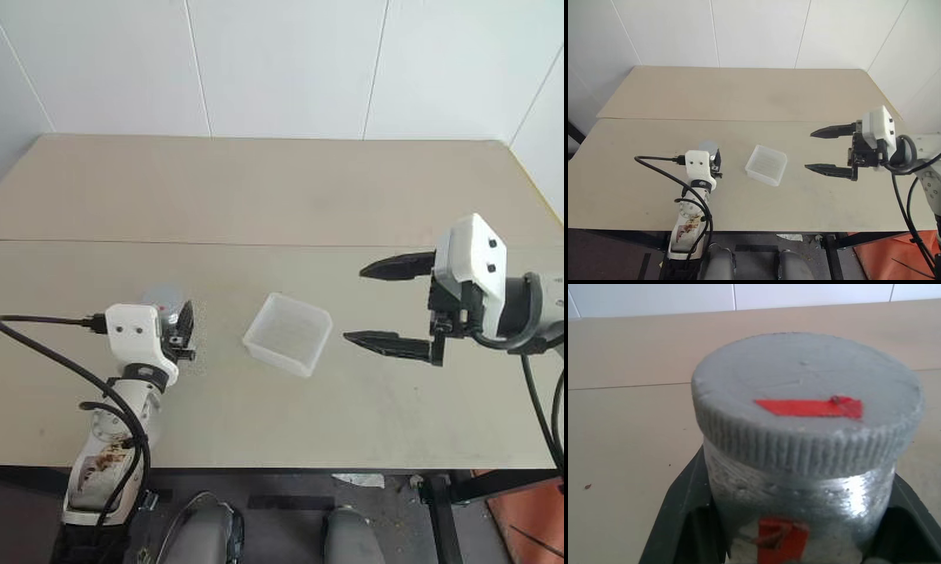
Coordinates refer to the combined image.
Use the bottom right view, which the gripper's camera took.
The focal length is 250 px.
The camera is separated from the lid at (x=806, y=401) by 5.2 centimeters.
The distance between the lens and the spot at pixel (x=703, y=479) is 6.8 centimeters.
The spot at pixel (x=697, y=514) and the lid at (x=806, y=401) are 3.7 centimeters apart.
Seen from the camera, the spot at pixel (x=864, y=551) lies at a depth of 6.4 centimeters.
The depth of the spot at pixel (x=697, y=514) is 6.1 centimeters.
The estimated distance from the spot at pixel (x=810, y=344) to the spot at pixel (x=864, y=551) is 5.7 centimeters.
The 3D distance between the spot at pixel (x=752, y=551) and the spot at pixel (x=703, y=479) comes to 2.2 centimeters.
